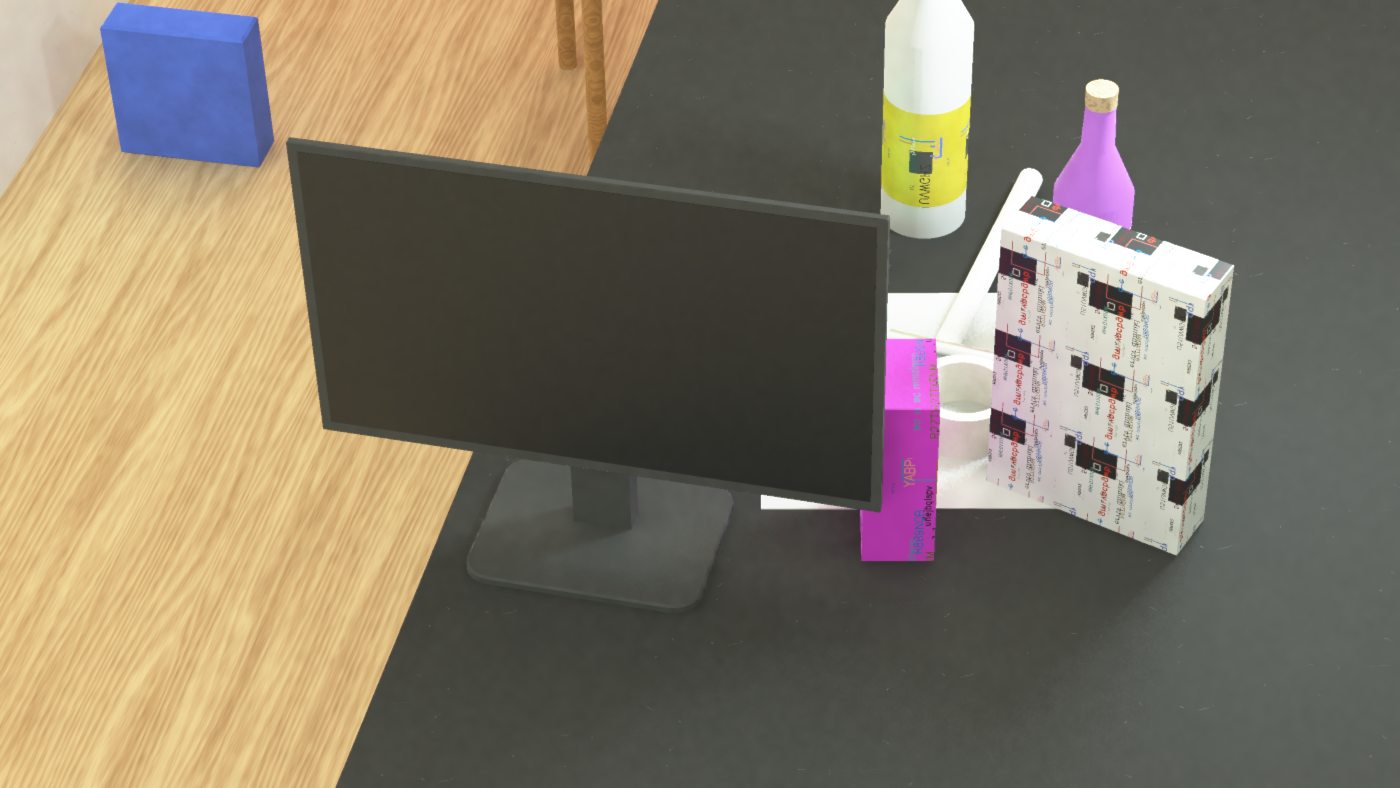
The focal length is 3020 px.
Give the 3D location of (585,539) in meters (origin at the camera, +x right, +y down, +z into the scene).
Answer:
(-0.105, 0.133, 2.763)

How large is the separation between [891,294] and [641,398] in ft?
1.559

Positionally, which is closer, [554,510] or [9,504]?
[554,510]

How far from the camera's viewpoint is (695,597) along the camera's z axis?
8.864 feet

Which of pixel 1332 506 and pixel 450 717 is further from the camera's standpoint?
pixel 1332 506

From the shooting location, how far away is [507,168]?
2529 millimetres

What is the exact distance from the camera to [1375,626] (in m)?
2.672

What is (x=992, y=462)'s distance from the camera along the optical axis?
280.8 centimetres

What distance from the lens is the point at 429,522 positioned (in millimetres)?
3826

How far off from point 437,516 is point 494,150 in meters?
0.800

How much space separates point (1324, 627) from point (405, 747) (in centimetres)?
81.5

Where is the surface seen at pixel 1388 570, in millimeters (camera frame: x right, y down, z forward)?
(621, 159, 2726)

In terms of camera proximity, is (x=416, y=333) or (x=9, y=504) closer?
(x=416, y=333)

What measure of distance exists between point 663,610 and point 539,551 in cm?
13.5

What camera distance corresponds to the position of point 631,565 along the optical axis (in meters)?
2.735

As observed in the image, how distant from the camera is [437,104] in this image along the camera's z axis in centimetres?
454.0

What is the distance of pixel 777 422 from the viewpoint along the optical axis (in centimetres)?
263.2

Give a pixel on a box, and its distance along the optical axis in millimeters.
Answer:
(907, 457), 2665 millimeters
